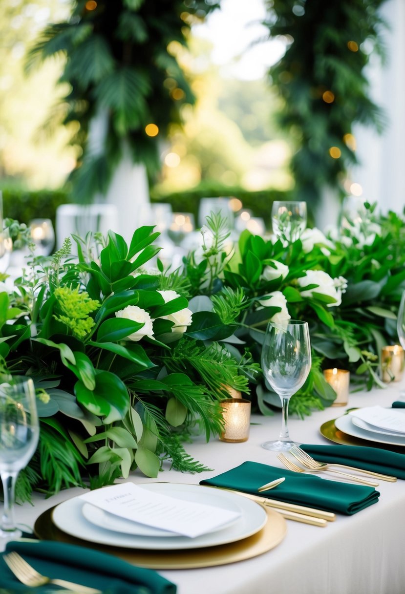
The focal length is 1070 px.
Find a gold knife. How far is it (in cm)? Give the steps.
Pixel: (287, 506)
Edge pixels: (216, 487), (335, 518)
Apparent size = sqrt((335 - 216)^2 + (518 - 487)^2) = 123 px
Physical size ≈ 17.0 cm
Distance = focal length * physical size / apparent size = 1070 * 17.0 / 123 = 147.9 cm
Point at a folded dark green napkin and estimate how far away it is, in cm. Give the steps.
Pixel: (297, 488)
Edge pixels: (201, 481), (376, 500)
Apparent size = sqrt((376 - 201)^2 + (500 - 481)^2) = 176 px
Physical size ≈ 25.2 cm
Distance = focal length * physical size / apparent size = 1070 * 25.2 / 176 = 153.2 cm
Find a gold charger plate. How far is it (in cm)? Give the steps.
Pixel: (183, 555)
Edge pixels: (35, 534), (274, 546)
Apparent size = sqrt((274 - 35)^2 + (546 - 534)^2) = 239 px
Physical size ≈ 29.9 cm
Distance = focal length * physical size / apparent size = 1070 * 29.9 / 239 = 133.9 cm
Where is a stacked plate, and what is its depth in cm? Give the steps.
Pixel: (159, 538)
Edge pixels: (55, 524), (267, 517)
Apparent size = sqrt((267 - 55)^2 + (524 - 517)^2) = 212 px
Physical size ≈ 27.1 cm
Distance = focal length * physical size / apparent size = 1070 * 27.1 / 212 = 136.8 cm
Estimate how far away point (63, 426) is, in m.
1.608
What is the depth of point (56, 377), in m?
1.638
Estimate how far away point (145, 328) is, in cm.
164.0
